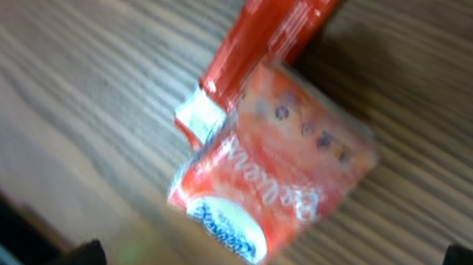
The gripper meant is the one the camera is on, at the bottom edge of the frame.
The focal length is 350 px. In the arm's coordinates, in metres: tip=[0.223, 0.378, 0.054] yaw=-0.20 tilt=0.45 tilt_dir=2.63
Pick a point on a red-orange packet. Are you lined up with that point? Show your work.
Red-orange packet: at (270, 176)
Going straight down, the gripper lands at: (310, 209)
Gap right in the image ≈ -0.014 m
Gap up in the image ≈ 0.010 m
Image right, in the arm's axes = (cos(yaw), sin(yaw)) = (cos(-0.20), sin(-0.20)) = (0.980, -0.199)
Image up, in the arm's axes = (-sin(yaw), cos(yaw)) = (0.199, 0.980)
Move = gap right × image right + gap up × image up = -0.014 × (0.980, -0.199) + 0.010 × (0.199, 0.980) = (-0.012, 0.013) m
Goal = tip + move = (0.223, 0.378) + (-0.012, 0.013) = (0.211, 0.391) m
Length of the move = √((-0.012)² + 0.013²) = 0.018 m
Lined up (within 0.02 m)? 0.018 < 0.02, so yes
